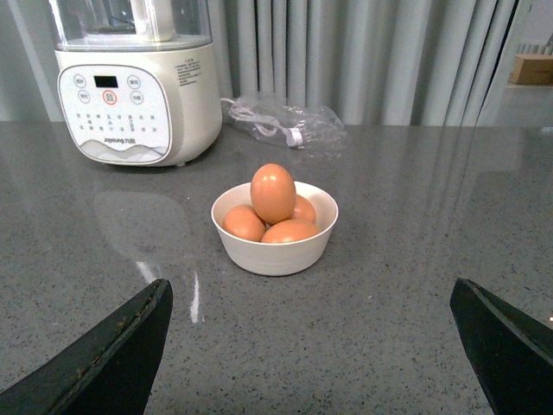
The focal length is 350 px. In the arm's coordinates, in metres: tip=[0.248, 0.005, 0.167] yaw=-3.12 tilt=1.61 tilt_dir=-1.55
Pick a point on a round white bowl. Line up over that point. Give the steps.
Round white bowl: pixel (275, 254)
Where the gripper would land: below the picture
Offset right in the picture ~ -0.013 m
Offset up in the picture ~ 0.157 m
Picture right, in the arm's axes = (cos(yaw), sin(yaw)) = (cos(-3.12), sin(-3.12)) = (-1.000, -0.022)
Picture up, in the arm's axes = (-sin(yaw), cos(yaw)) = (0.022, -1.000)
Move = offset right * picture right + offset up * picture up = -0.013 * (-1.000, -0.022) + 0.157 * (0.022, -1.000) = (0.016, -0.157) m
Goal = tip + move = (0.248, 0.005) + (0.016, -0.157) = (0.264, -0.152) m
Distance to move = sqrt(0.016**2 + (-0.157)**2) = 0.158 m
Lined up before moving (within 0.02 m)? 0.158 >= 0.02, so no
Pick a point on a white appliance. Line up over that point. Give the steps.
White appliance: pixel (130, 96)
Where the gripper would land: below the picture
Offset right in the picture ~ -0.194 m
Offset up in the picture ~ 0.374 m
Picture right, in the arm's axes = (cos(yaw), sin(yaw)) = (cos(-3.12), sin(-3.12)) = (-1.000, -0.022)
Picture up, in the arm's axes = (-sin(yaw), cos(yaw)) = (0.022, -1.000)
Move = offset right * picture right + offset up * picture up = -0.194 * (-1.000, -0.022) + 0.374 * (0.022, -1.000) = (0.202, -0.370) m
Goal = tip + move = (0.248, 0.005) + (0.202, -0.370) = (0.450, -0.365) m
Distance to move = sqrt(0.202**2 + (-0.370)**2) = 0.422 m
Lined up before moving (within 0.02 m)? 0.422 >= 0.02, so no
